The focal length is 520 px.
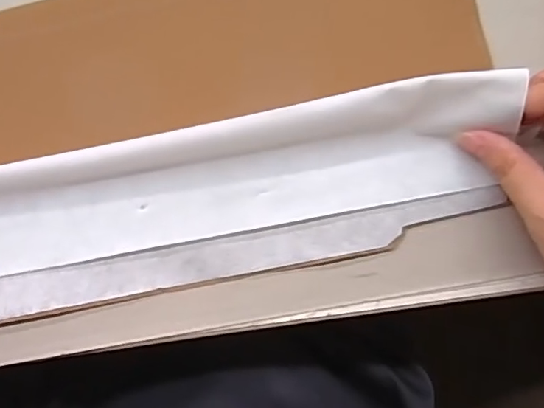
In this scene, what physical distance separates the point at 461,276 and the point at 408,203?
5.2 centimetres

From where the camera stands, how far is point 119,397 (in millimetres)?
389

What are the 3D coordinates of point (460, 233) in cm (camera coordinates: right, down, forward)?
(10.3, 1.8, 33.2)

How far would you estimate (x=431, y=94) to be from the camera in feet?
1.018

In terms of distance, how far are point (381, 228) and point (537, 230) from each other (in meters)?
0.074

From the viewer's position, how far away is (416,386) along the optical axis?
17.97 inches

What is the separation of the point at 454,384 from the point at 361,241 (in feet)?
1.725

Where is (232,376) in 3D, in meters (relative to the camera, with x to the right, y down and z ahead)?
(-0.034, 0.132, 0.396)

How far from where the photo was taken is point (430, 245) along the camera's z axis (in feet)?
1.080

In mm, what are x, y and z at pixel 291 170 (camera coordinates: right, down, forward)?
(8, -19, 317)

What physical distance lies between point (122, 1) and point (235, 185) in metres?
0.141

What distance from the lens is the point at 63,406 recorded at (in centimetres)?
38.4

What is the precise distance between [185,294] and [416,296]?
13.5 centimetres

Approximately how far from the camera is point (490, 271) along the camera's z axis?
1.097 feet

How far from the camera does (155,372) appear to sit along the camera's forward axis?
0.403 meters

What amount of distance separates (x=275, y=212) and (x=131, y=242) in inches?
3.49

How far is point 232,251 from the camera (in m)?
0.312

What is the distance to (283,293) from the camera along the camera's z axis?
317mm
